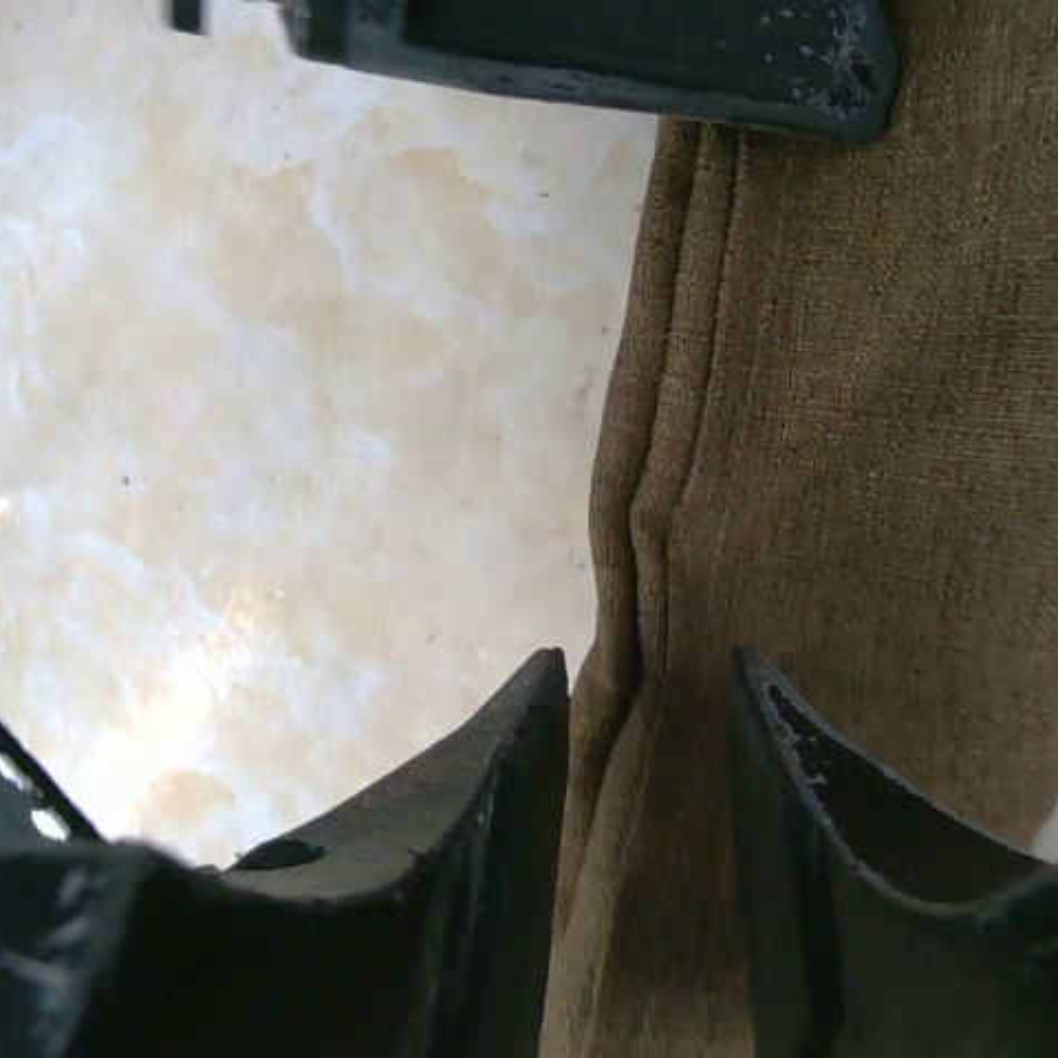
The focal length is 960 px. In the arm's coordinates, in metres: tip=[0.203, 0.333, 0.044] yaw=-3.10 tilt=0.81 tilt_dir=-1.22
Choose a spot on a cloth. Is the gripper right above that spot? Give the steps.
Cloth: at (895, 303)
Spot straight below the gripper: (682, 641)
Offset right in the picture ≈ 0.035 m
Offset up in the picture ≈ 0.057 m
Picture right, in the arm's axes = (cos(yaw), sin(yaw)) = (cos(-3.10), sin(-3.10)) = (-0.999, -0.042)
Picture up, in the arm's axes = (-sin(yaw), cos(yaw)) = (0.042, -0.999)
Move = offset right × picture right + offset up × picture up = 0.035 × (-0.999, -0.042) + 0.057 × (0.042, -0.999) = (-0.033, -0.058) m
Goal = tip + move = (0.203, 0.333) + (-0.033, -0.058) = (0.170, 0.275) m
Length of the move = √((-0.033)² + (-0.058)²) = 0.067 m
Lined up (within 0.02 m)? 0.067 ≥ 0.02, so no
